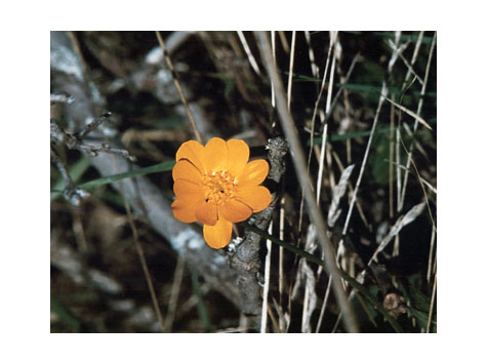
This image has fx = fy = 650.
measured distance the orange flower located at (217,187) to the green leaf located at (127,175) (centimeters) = 3.4
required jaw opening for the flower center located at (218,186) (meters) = 0.011
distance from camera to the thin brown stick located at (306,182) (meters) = 0.170
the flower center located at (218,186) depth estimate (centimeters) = 21.0
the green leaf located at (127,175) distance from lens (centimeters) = 22.1
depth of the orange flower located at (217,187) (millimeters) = 210
